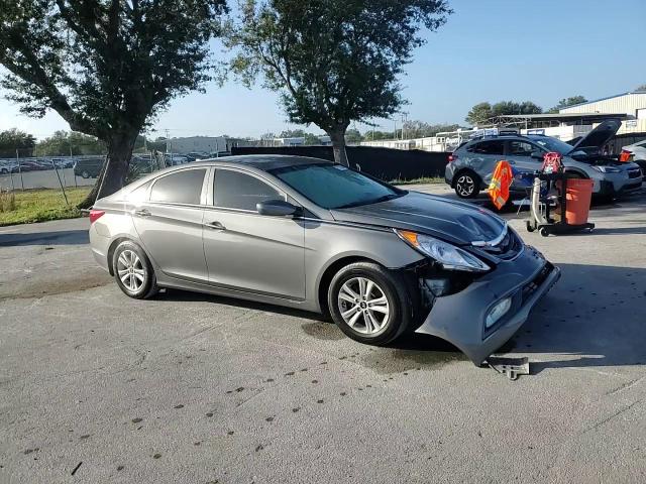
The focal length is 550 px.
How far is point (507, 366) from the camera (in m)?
3.770
